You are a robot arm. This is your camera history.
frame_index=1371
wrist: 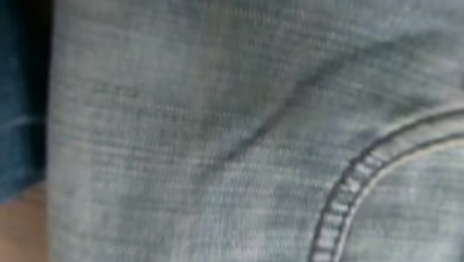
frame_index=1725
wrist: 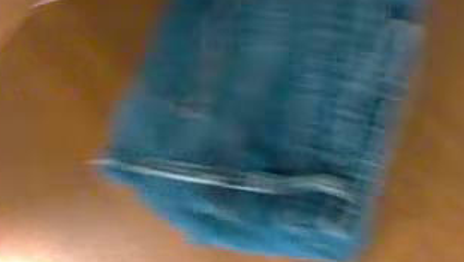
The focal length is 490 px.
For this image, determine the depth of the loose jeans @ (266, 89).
36.0 centimeters from the camera.
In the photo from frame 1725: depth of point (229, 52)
37.6 centimeters from the camera.
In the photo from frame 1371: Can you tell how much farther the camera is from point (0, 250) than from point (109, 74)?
4.9 centimeters more distance.
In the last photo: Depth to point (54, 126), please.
46.8 centimeters.
